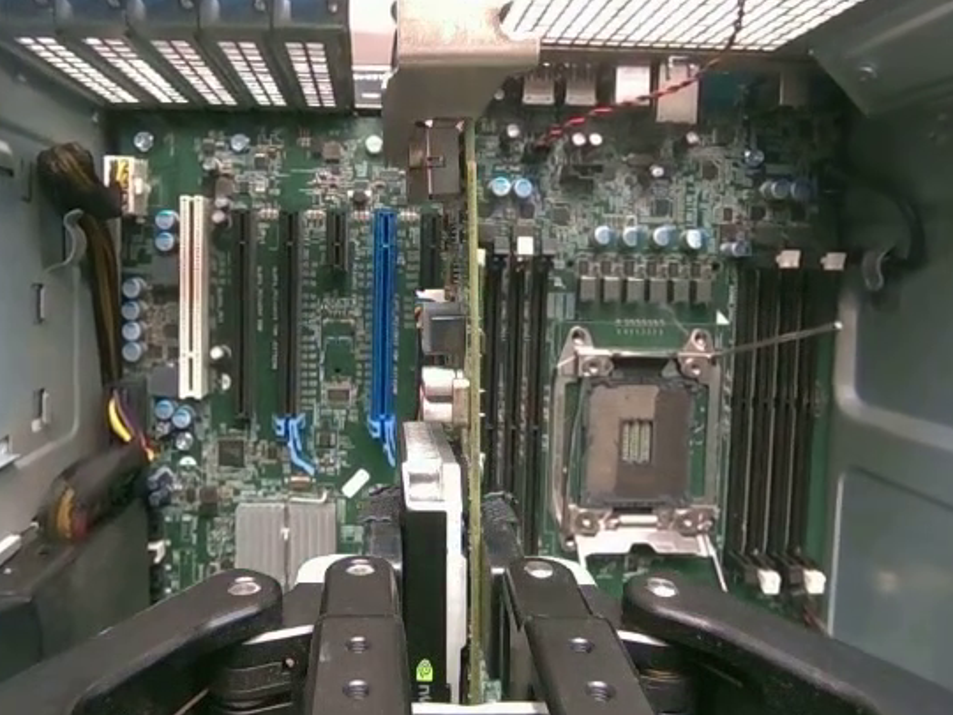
In the real world, how wide is the open CPU socket, in m? Digits only. 0.078
Estimate the camera's range to the gpu. Use m. Digits only. 0.131
What's the length of the vector from the open CPU socket at pixel (634, 442) to the gpu at pixel (435, 498), in m? Digits only. 0.210
